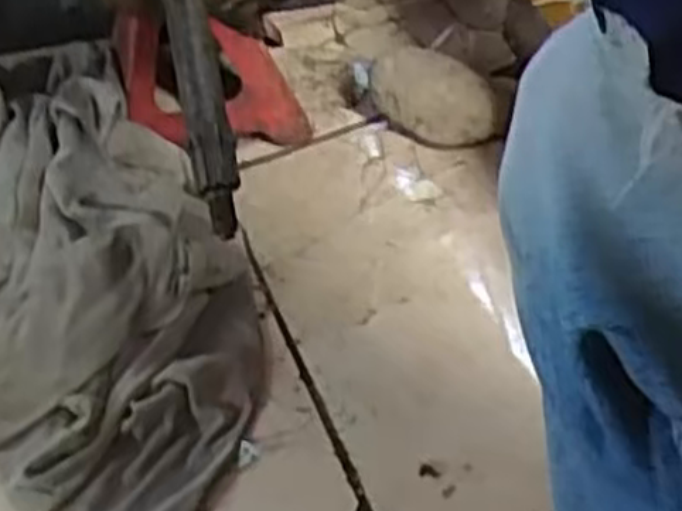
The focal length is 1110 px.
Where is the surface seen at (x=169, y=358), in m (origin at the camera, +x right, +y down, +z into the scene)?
(-0.125, 0.075, 0.796)

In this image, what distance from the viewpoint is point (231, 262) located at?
0.84m

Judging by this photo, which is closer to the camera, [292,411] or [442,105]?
[292,411]

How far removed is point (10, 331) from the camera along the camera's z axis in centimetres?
79.5

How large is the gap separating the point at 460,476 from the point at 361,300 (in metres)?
0.16

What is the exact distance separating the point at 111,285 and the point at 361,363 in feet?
0.62

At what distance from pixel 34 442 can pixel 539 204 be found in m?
0.49

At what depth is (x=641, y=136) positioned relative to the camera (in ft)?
1.13

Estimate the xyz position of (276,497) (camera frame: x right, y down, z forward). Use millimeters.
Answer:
(-43, 161, 732)

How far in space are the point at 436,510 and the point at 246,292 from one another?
0.23m

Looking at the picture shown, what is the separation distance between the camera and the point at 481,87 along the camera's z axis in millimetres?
879

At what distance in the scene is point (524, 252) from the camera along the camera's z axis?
0.40 meters

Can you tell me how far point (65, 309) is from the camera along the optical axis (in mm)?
785

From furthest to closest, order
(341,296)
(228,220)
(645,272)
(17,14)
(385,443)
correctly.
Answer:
(17,14) → (341,296) → (385,443) → (228,220) → (645,272)

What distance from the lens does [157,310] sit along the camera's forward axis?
78.9cm

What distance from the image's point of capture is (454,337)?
809 mm

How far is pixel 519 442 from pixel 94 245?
0.34 meters

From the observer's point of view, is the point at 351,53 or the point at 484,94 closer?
the point at 484,94

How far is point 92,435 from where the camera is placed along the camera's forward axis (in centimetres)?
74.0

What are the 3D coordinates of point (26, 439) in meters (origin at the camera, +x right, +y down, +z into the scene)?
(-0.219, 0.128, 0.758)

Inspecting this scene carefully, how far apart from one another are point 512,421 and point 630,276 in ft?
1.36

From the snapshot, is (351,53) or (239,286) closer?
(239,286)

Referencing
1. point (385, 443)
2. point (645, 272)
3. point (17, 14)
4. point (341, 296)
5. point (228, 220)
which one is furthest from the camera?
point (17, 14)
